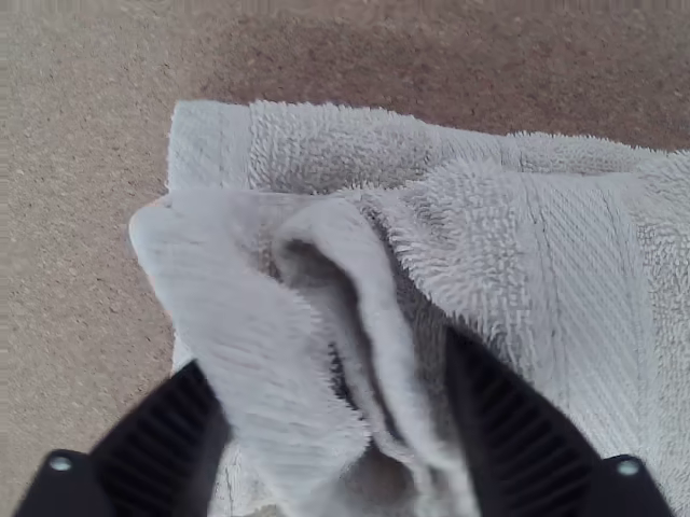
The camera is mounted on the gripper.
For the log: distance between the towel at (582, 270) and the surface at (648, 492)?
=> 78mm
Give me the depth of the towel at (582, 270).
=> 143mm
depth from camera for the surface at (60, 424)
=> 180mm
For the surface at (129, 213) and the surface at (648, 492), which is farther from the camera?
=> The surface at (129, 213)
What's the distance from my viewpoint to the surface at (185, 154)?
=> 152mm
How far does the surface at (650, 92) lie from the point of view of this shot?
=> 163mm
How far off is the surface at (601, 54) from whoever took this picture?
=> 162mm
